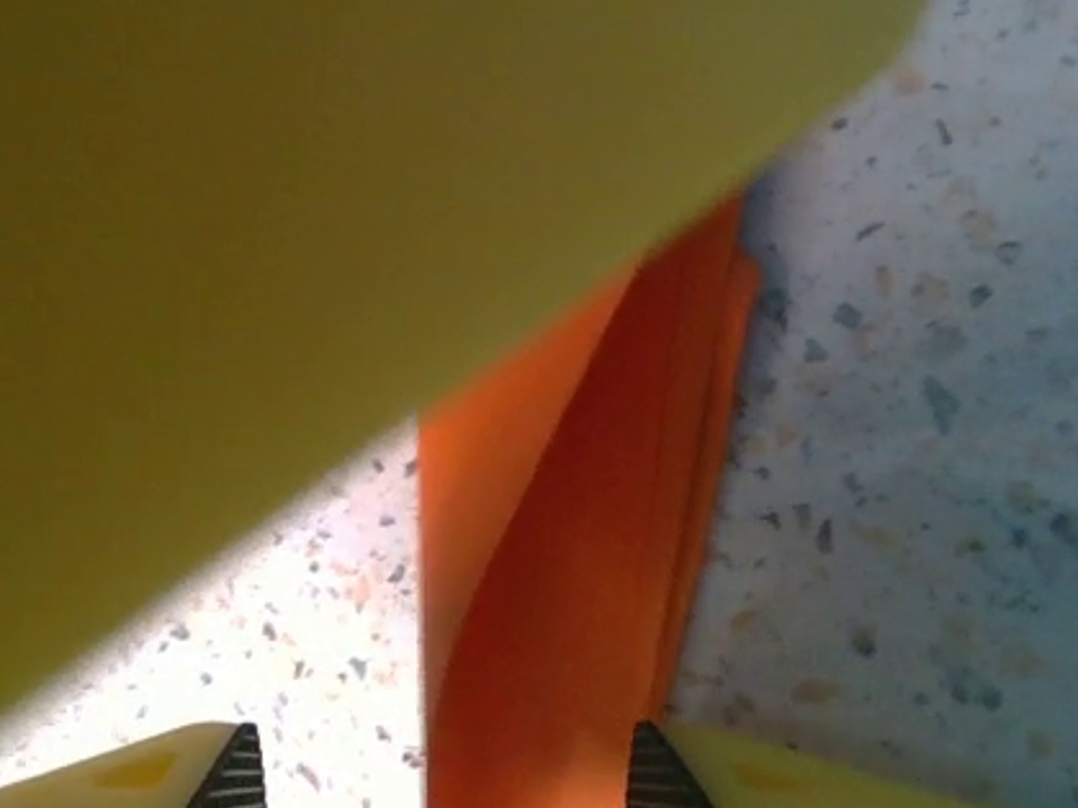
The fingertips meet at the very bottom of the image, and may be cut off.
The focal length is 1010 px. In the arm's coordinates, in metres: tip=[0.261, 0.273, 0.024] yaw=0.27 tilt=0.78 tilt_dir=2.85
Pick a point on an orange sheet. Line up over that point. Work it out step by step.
Orange sheet: at (572, 464)
Spot straight below the gripper: (539, 719)
Offset right in the picture ≈ 0.003 m
Offset up in the picture ≈ 0.027 m
Picture right, in the arm's axes = (cos(yaw), sin(yaw)) = (cos(0.27), sin(0.27)) = (0.964, 0.267)
Picture up, in the arm's axes = (-sin(yaw), cos(yaw)) = (-0.267, 0.964)
Move = offset right · picture right + offset up · picture up = 0.003 · (0.964, 0.267) + 0.027 · (-0.267, 0.964) = (-0.004, 0.027) m
Target = tip + move = (0.261, 0.273) + (-0.004, 0.027) = (0.257, 0.300) m
Distance to move = √((-0.004)² + 0.027²) = 0.027 m
Lined up already (within 0.02 m)? 0.027 ≥ 0.02, so no
